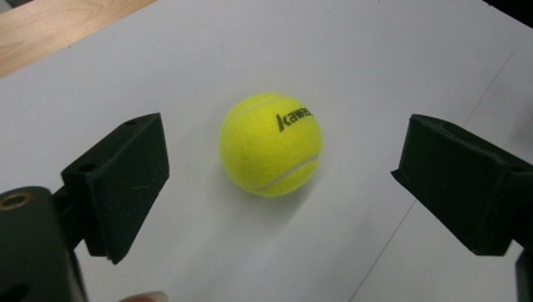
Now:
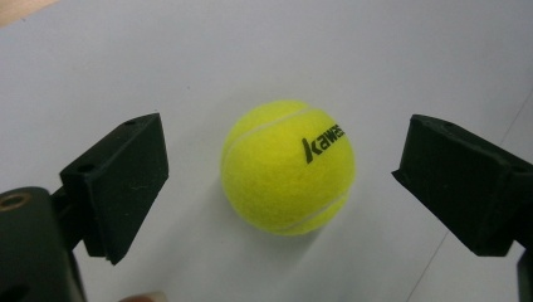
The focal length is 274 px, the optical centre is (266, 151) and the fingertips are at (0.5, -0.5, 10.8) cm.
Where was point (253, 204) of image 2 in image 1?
[242, 165]
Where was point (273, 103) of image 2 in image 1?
[257, 94]
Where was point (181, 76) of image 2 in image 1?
[188, 83]
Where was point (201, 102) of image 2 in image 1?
[204, 103]
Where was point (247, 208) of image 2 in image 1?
[237, 169]
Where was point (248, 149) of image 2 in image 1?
[237, 124]
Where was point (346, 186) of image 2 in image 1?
[313, 152]
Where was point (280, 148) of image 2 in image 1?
[260, 121]
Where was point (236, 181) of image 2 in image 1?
[230, 149]
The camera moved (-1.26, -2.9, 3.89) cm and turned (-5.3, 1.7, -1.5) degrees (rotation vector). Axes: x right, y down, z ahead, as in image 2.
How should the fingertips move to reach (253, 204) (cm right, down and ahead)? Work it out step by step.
Match in image 1: (242, 165)
Lens distortion: small
Without the rotation = (242, 165) rotated by (5.3, -1.7, 1.5) degrees = (234, 139)
Shift in y = 139 - 204 = -65 px
Pixels from centre = 139 - 151 = -12 px
Depth = (focal length × move down - pixels from centre × move ahead) / shift = (274 × (-2.9) - (-12) × 3.89) / (-65) = (-794.6 - (-46.68)) / (-65) = -747.92 / (-65) = 11.5 cm
Right of the camera = (x - centre x) × depth / focal length = (253 - 266) × 11.5 / 274 = -0.5 cm
Down from the camera = (y - centre y) × depth / focal length = (204 - 151) × 11.5 / 274 = 2.2 cm
From the fingertips = (right, down, depth) - fingertips = (-0.5, 2.2, 11.5) - (0.5, -0.5, 10.8) = (-1.0, 2.7, 0.7) cm
Between the fingers? no
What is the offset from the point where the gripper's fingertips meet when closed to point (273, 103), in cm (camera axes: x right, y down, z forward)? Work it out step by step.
Match in image 1: (257, 94)
Lens distortion: small
Without the rotation = (257, 94) rotated by (5.3, -1.7, 1.5) degrees = (250, 67)
Shift in y = 67 - 103 = -36 px
Pixels from centre = 67 - 151 = -84 px
Depth = (focal length × move down - pixels from centre × move ahead) / shift = (274 × (-2.9) - (-84) × 3.89) / (-36) = (-794.6 - (-326.76)) / (-36) = -467.84 / (-36) = 13.0 cm
Right of the camera = (x - centre x) × depth / focal length = (273 - 266) × 13.0 / 274 = 0.3 cm
Down from the camera = (y - centre y) × depth / focal length = (103 - 151) × 13.0 / 274 = -2.3 cm
From the fingertips = (right, down, depth) - fingertips = (0.3, -2.3, 13.0) - (0.5, -0.5, 10.8) = (-0.2, -1.8, 2.2) cm
Between the fingers? no
